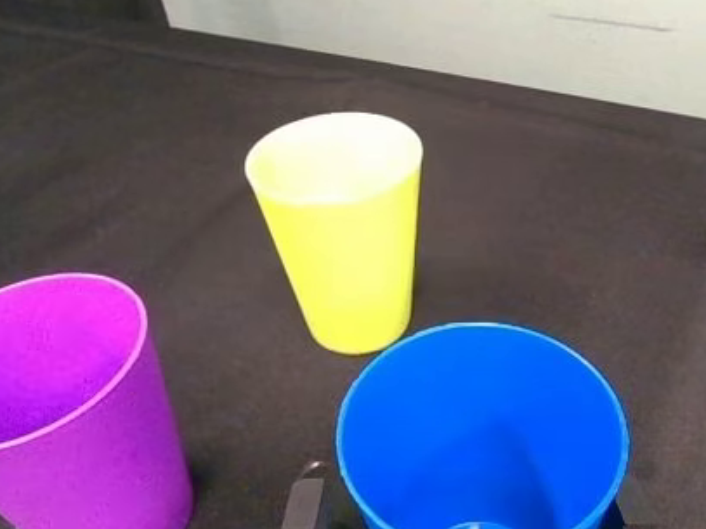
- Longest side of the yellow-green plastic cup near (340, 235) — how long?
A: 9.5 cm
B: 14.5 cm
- A
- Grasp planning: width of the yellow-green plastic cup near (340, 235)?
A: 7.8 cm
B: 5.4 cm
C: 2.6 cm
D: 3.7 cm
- B
